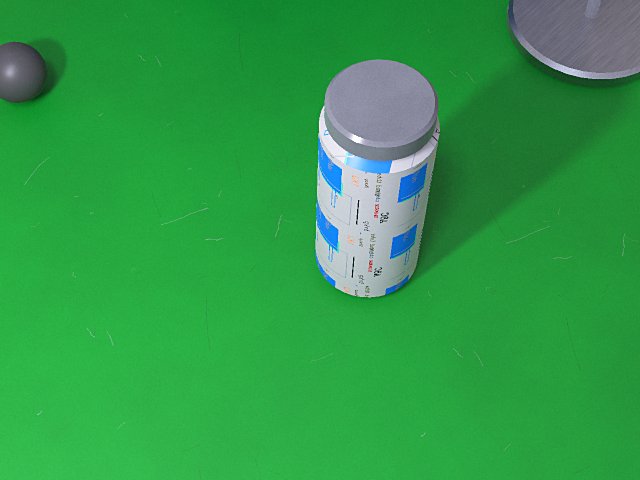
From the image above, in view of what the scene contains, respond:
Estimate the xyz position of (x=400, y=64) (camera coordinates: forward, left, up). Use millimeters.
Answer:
(570, -41, 90)

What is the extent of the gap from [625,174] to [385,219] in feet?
0.689

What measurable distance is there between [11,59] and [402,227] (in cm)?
28.7

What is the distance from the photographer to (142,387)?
2.075 feet

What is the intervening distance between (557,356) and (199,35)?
334 mm

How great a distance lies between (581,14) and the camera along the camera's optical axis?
77.8 centimetres

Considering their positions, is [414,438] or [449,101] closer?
[414,438]

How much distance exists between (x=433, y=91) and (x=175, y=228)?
208 mm

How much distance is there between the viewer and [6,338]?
648 mm

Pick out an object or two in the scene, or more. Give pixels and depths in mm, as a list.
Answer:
- ball (21, 72): 714 mm

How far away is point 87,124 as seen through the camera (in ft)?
2.410

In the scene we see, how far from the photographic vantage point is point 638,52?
76.0cm

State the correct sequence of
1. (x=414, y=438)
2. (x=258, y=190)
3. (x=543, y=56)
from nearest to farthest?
(x=414, y=438), (x=258, y=190), (x=543, y=56)

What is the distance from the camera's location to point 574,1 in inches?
30.90

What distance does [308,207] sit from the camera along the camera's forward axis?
702 mm

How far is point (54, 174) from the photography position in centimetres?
71.2

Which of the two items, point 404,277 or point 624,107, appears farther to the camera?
point 624,107

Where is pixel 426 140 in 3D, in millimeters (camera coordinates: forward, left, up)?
(555, -53, 50)
